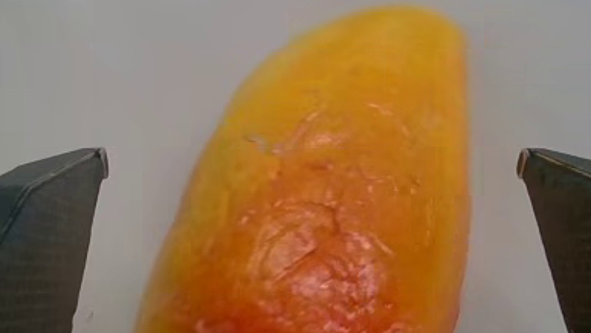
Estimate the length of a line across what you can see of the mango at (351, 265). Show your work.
True size ≈ 5.2 cm
Opposite edges: (178, 214), (459, 298)
Size in pixels = √((459 - 178)² + (298 - 214)²) = 293 px
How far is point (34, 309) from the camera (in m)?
0.072
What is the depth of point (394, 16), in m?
0.138
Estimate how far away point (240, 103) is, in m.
0.124
